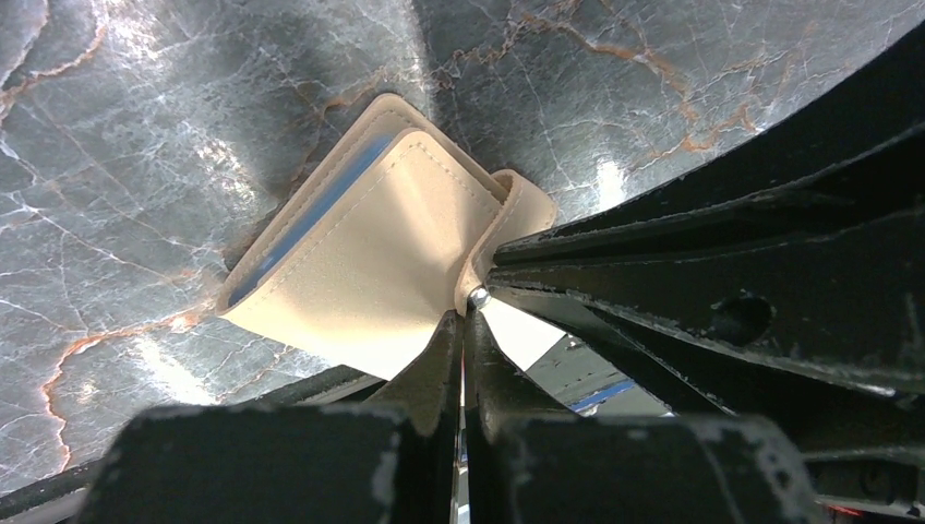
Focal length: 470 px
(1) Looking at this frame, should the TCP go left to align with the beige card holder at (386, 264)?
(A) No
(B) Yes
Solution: B
